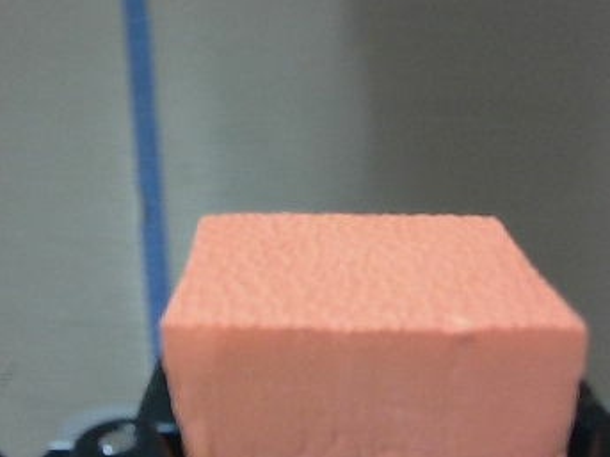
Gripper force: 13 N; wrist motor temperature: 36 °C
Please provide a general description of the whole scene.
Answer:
A salmon-orange block with a textured top fills much of the lower part of the view, with dark parts visible beside it. Behind it is a plain grey surface crossed by a blue line on the left. The right side of the background is more darkly shaded.
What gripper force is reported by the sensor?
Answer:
The reported gripper force is 13 N.
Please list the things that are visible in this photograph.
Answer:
Salmon-orange block, blue line, grey surface, dark parts
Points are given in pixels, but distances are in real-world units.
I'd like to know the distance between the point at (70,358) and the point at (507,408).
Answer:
0.265 metres
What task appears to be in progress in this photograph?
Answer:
The gripper appears to be handling a salmon-orange block.
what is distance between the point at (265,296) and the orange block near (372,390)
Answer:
0.021 metres
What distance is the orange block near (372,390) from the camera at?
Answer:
0.120 metres
